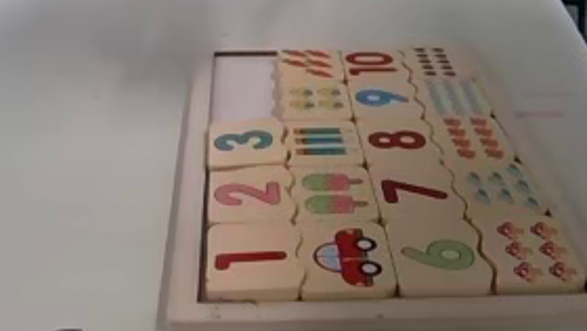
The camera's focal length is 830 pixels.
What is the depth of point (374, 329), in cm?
22.7
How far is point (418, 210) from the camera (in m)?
0.267
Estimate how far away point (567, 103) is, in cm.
34.9
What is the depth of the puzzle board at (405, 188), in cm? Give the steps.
True size: about 13.3 cm
Endpoints: (174, 193), (556, 185)
Size in pixels = sqrt((556 - 174)^2 + (193 - 185)^2) = 382 px
Distance = focal length * true size / size in pixels = 830 * 13.3 / 382 = 28.9 cm
